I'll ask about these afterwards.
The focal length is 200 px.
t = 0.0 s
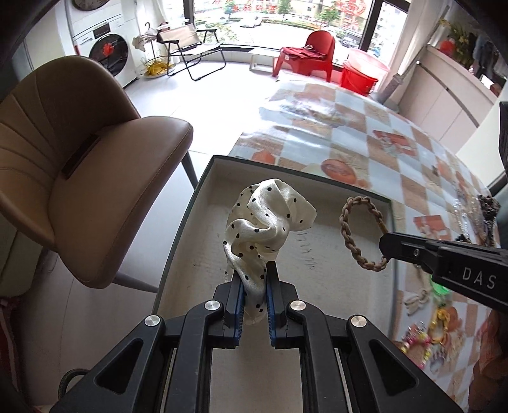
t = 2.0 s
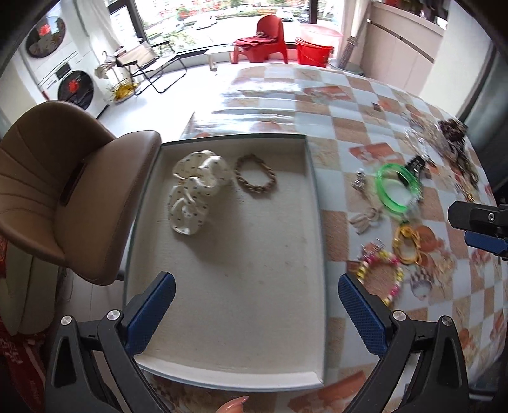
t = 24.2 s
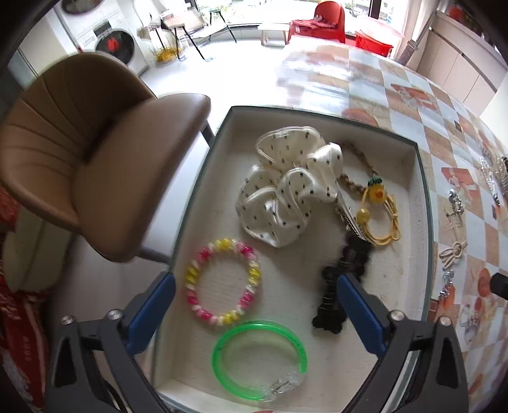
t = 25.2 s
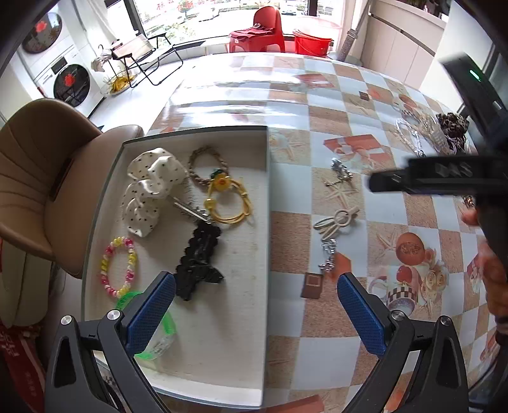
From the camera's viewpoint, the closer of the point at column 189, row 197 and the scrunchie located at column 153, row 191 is the scrunchie located at column 153, row 191.
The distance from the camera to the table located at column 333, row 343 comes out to 15 centimeters.
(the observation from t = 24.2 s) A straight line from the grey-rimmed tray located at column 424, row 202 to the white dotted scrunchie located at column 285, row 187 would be 14 centimeters long.
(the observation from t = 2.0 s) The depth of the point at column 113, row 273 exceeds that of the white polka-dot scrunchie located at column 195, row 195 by 17 centimeters.
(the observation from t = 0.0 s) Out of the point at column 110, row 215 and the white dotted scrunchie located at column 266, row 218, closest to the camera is the white dotted scrunchie located at column 266, row 218.
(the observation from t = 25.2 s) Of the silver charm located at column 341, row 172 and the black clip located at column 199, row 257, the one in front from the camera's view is the black clip.
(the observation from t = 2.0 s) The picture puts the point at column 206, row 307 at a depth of 19 centimeters.
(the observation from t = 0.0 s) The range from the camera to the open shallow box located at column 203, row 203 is 19 centimeters.
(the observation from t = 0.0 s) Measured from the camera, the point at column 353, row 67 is 106 centimeters away.
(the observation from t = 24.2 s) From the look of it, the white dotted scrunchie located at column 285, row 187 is 13 centimeters from the camera.
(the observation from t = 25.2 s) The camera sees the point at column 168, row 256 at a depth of 19 centimeters.
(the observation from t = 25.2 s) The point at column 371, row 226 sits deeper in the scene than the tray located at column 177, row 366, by 5 centimeters.
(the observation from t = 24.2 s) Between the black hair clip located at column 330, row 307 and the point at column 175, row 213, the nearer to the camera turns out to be the black hair clip located at column 330, row 307.
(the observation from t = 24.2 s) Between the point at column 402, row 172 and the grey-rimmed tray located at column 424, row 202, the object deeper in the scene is the point at column 402, row 172.
